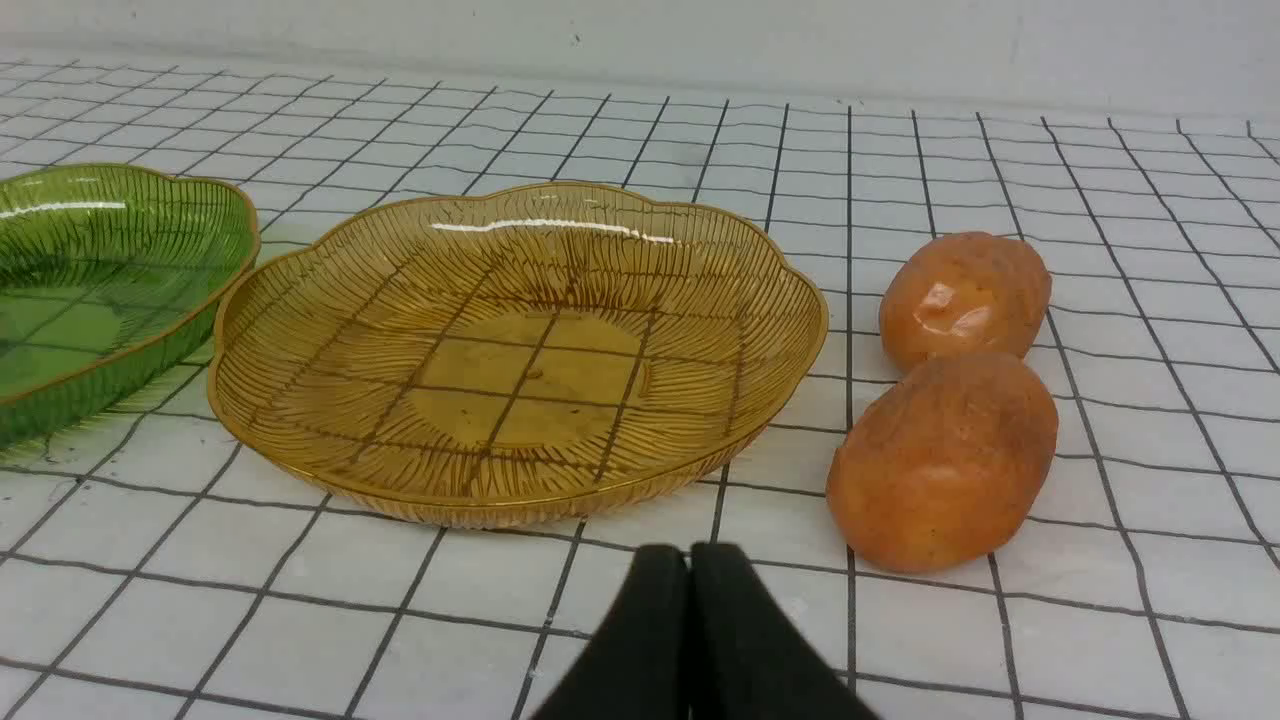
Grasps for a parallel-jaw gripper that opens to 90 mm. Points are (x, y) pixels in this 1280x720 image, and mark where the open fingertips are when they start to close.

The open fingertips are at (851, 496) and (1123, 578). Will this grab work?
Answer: No

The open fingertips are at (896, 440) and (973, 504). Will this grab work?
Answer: No

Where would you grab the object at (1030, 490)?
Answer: [[869, 398], [1048, 546]]

